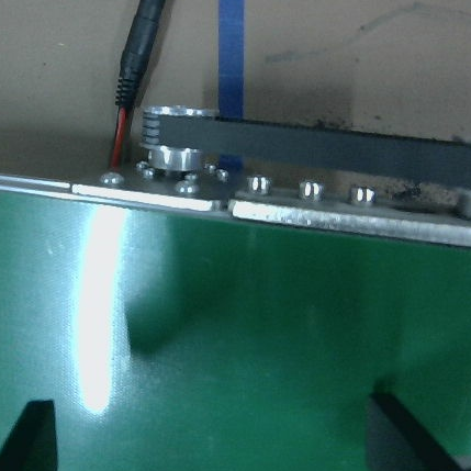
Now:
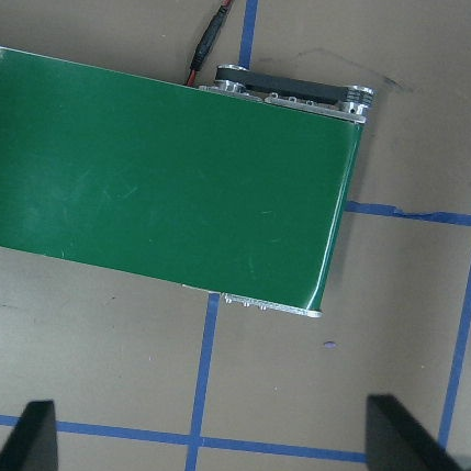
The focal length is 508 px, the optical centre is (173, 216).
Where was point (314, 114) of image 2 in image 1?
[375, 230]
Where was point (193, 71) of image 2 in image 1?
[124, 111]
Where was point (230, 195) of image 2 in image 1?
[178, 426]
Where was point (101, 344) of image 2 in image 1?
out of view
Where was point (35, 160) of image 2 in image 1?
out of view
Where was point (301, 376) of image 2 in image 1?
out of view
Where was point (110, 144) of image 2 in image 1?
out of view
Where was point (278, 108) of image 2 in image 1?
[268, 220]
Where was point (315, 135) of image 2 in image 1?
[384, 286]
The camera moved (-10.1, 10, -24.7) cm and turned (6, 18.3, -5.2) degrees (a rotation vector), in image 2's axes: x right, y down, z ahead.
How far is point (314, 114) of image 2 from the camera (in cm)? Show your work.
Same point in image 1: (375, 230)
Lens distortion: small
With the camera's turn undone = (375, 230) rotated by (-6, -18.3, 5.2) degrees = (200, 291)
Parallax in y = 291 − 114 = 177 px
Pixels from centre = 291 − 216 = 75 px
Depth = (focal length × move down − pixels from centre × move ahead) / parallax = (508 × 10 − 75 × (-24.7)) / 177 = (5080 − (-1852.5)) / 177 = 6932.5 / 177 = 39.2 cm
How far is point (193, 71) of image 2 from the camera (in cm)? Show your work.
Same point in image 1: (124, 111)
Lens distortion: small
With the camera's turn undone = (124, 111) rotated by (-6, -18.3, 5.2) degrees = (-40, 147)
Parallax in x = -40 − 193 = -233 px
Pixels from centre = -40 − 173 = -213 px
Depth = (focal length × move right − pixels from centre × move ahead) / parallax = (508 × (-10.1) − (-213) × (-24.7)) / (-233) = (-5130.8 − 5261.1) / (-233) = -10391.9 / (-233) = 44.6 cm
